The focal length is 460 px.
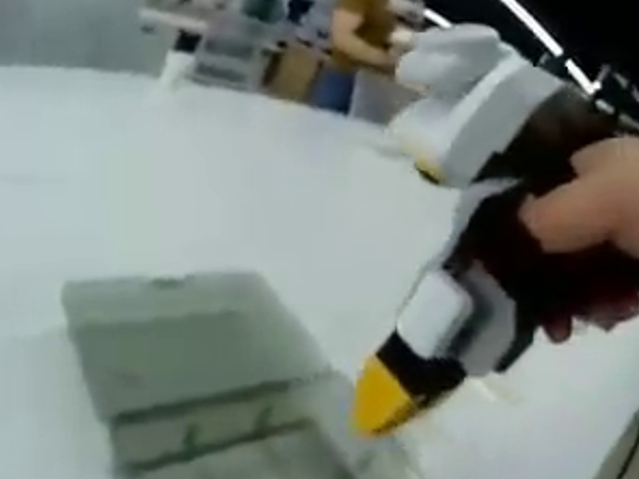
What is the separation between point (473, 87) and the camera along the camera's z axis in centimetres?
18.1

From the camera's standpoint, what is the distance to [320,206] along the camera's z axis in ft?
2.221

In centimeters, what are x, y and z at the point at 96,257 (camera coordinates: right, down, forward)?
(-20.0, 1.0, 37.8)

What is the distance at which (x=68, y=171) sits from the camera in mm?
494

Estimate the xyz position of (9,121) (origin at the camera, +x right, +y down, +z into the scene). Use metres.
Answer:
(-0.457, -0.201, 0.563)

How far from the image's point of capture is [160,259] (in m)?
0.413

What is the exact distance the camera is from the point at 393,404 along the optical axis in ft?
0.610

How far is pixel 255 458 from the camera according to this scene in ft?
0.875

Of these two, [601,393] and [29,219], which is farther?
[601,393]

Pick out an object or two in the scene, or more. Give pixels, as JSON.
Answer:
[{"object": "person", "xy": [381, 16]}]

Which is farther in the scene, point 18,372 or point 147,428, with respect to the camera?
point 18,372

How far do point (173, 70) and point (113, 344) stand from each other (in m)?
0.908

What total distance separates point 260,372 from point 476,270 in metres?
0.185

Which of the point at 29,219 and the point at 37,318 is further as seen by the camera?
the point at 29,219

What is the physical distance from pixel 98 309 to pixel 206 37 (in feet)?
9.784

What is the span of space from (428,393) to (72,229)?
36.4 centimetres

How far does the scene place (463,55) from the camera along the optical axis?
17.8 cm

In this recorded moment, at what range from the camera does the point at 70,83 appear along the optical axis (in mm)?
814
